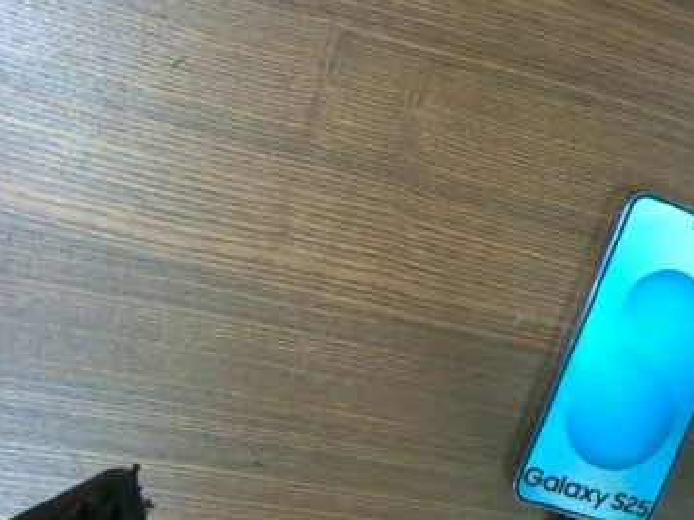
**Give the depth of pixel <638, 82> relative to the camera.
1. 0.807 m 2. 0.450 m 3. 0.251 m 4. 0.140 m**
3

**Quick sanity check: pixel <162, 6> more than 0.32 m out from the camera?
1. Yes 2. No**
2

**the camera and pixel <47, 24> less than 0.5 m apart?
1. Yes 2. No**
1

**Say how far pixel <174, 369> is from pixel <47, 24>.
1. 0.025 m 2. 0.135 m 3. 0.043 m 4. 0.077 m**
2

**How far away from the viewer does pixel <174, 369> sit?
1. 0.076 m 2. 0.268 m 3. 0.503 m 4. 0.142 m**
2

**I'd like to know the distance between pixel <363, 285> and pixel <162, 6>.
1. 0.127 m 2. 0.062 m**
1

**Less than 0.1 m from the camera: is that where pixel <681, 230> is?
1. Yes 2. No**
2

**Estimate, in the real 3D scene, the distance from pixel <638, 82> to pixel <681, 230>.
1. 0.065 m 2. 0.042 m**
1

